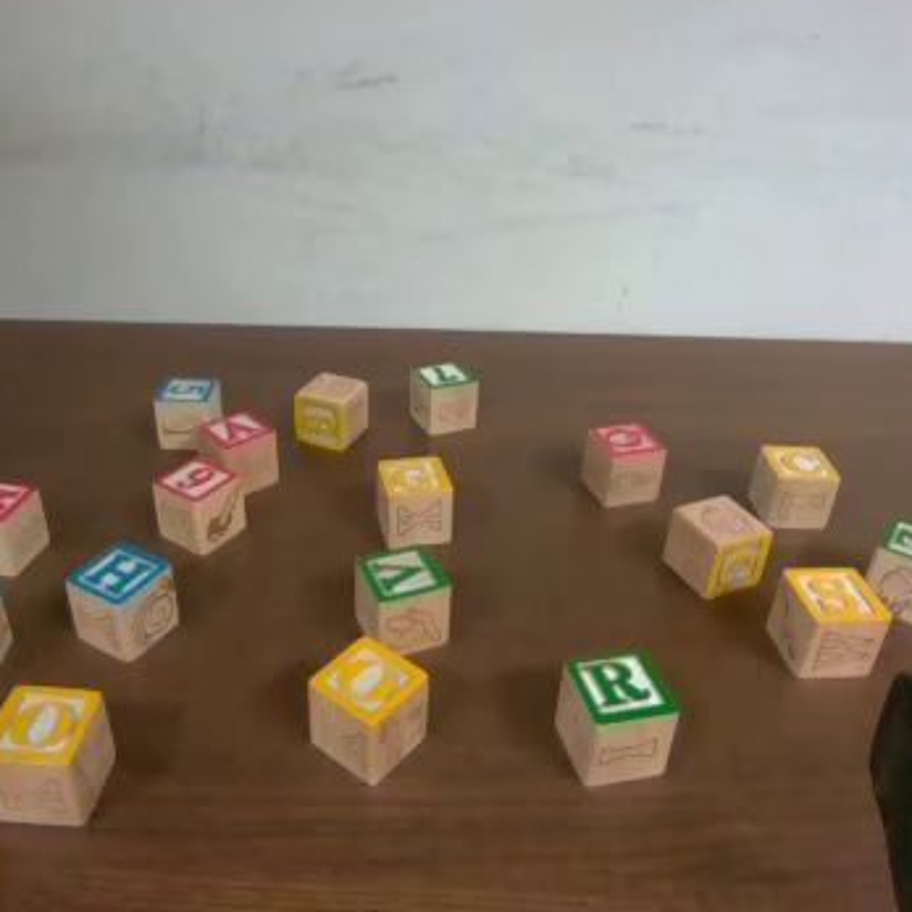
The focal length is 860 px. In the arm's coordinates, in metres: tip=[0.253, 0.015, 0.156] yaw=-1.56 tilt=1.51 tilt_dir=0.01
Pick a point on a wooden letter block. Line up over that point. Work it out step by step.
Wooden letter block: at (51, 737)
Where the gripper would land: below the image
Offset right in the image ≈ -0.107 m
Offset up in the image ≈ 0.120 m
Image right, in the arm's axes = (cos(yaw), sin(yaw)) = (cos(-1.56), sin(-1.56)) = (0.011, -1.000)
Image up, in the arm's axes = (-sin(yaw), cos(yaw)) = (1.000, 0.011)
Move = offset right × image right + offset up × image up = -0.107 × (0.011, -1.000) + 0.120 × (1.000, 0.011) = (0.119, 0.108) m
New position = tip + move = (0.253, 0.015) + (0.119, 0.108) = (0.372, 0.123) m
Distance to move = √(0.119² + 0.108²) = 0.161 m
Already lined up (within 0.02 m)? 0.161 ≥ 0.02, so no
